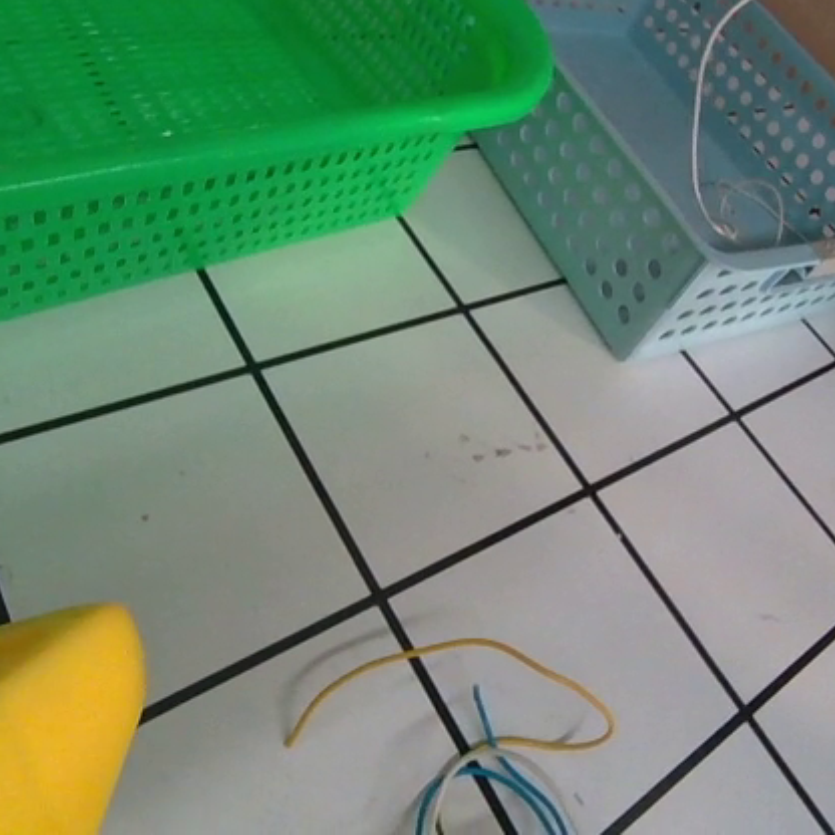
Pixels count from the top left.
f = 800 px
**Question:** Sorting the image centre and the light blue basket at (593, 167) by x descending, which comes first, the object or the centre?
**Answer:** the object

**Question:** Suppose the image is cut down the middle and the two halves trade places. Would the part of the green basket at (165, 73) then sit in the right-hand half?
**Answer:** yes

